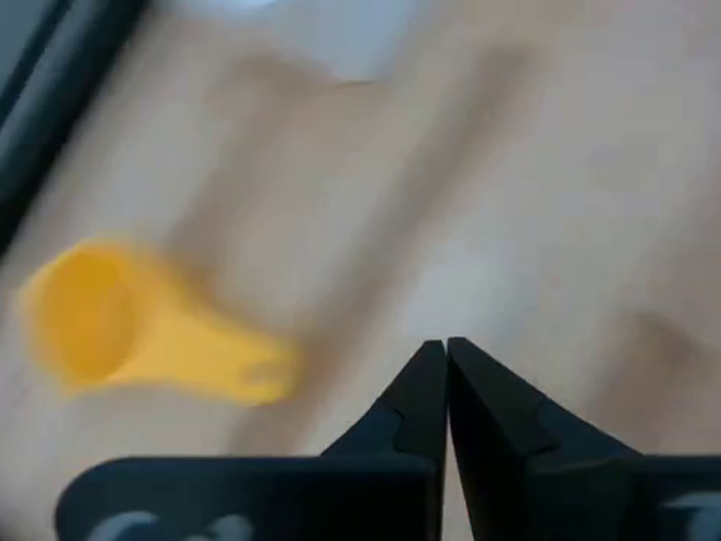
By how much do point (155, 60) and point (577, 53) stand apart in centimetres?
25.8

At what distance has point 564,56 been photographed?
247mm

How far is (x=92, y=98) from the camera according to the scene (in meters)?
0.329

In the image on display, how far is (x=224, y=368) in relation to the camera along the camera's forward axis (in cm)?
24.4

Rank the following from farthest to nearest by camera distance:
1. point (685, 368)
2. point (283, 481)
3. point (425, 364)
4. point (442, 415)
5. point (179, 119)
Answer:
1. point (179, 119)
2. point (685, 368)
3. point (425, 364)
4. point (442, 415)
5. point (283, 481)

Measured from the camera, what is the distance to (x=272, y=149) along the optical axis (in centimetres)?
29.2

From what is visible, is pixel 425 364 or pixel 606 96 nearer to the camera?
pixel 425 364

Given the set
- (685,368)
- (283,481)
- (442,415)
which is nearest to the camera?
(283,481)

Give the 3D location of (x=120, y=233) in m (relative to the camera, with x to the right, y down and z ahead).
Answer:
(-0.150, -0.023, 0.317)

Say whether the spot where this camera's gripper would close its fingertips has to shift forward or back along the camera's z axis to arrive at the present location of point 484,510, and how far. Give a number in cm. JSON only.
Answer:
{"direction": "back", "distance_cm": 3.3}

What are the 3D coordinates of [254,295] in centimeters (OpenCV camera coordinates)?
(-6.0, 1.4, 28.3)

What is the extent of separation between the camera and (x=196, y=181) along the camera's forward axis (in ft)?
1.003

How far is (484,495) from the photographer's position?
0.245 feet

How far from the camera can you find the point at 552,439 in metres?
0.060

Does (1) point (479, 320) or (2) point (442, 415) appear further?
(1) point (479, 320)

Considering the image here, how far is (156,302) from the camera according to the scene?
263 millimetres

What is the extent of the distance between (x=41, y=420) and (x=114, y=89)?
21.5 cm

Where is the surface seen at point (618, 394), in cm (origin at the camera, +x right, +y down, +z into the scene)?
(12.0, 5.8, 21.7)

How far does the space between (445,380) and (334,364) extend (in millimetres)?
185

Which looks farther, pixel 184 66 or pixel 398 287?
pixel 184 66

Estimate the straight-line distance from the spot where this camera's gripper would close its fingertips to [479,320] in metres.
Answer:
0.140

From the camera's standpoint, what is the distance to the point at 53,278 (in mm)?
268

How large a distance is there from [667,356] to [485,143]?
0.137 m

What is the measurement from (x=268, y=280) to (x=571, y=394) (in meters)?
0.172

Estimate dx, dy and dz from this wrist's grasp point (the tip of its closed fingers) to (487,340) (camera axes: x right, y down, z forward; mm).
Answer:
(45, 15, 131)

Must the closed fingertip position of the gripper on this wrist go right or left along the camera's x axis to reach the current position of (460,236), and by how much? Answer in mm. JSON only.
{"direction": "right", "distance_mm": 34}

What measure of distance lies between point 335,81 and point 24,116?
0.668 ft
